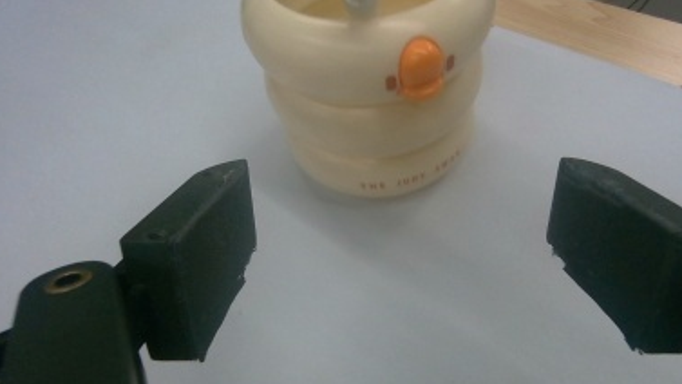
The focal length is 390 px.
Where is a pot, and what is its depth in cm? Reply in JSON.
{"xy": [369, 76], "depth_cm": 13.4}
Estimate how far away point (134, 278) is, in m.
0.068
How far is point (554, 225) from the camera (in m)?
0.098
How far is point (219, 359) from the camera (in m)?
0.166
